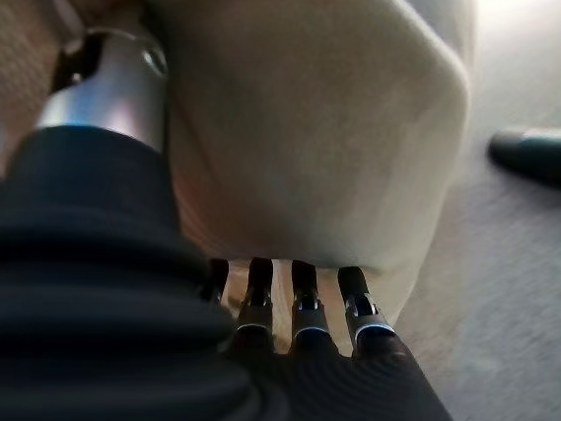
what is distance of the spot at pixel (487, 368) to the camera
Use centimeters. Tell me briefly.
The estimated depth of the spot at pixel (487, 368) from the camera is 28.6cm.

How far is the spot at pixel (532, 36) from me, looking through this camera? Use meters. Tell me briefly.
The depth of the spot at pixel (532, 36) is 0.448m.

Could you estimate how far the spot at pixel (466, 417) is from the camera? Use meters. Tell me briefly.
From the lens, the spot at pixel (466, 417) is about 0.276m away.

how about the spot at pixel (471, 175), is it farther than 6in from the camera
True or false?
True

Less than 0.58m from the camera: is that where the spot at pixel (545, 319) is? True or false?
True

